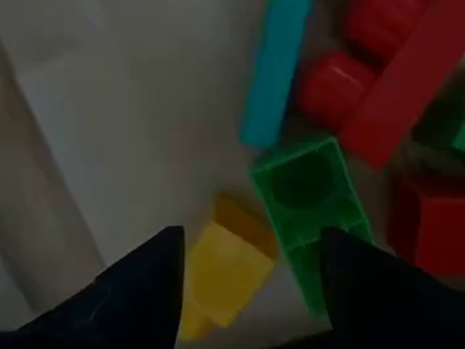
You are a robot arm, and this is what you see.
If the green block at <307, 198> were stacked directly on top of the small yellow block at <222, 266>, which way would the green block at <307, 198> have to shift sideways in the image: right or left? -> left
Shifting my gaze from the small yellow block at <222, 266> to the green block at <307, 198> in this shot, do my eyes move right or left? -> right
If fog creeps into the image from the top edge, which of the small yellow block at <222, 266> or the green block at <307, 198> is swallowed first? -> the green block
